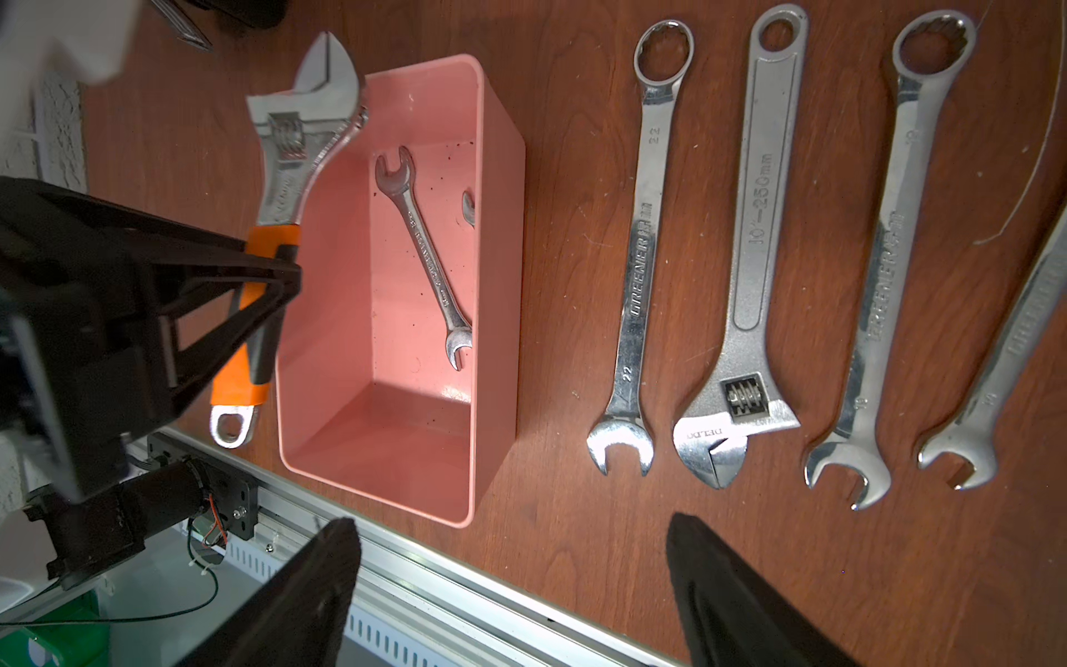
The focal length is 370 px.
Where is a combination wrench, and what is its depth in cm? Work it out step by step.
Location: (394, 182)
Endpoints: (394, 171), (457, 351)
Apparent size = √((457 − 394)² + (351 − 171)²) = 191 px
True size ≈ 13.9 cm
Distance = focal length × true size / apparent size = 370 × 13.9 / 191 = 26.9 cm
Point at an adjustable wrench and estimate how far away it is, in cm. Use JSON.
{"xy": [309, 119], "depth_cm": 18.9}
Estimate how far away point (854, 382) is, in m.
0.199
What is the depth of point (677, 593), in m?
0.100
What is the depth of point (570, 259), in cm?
25.3
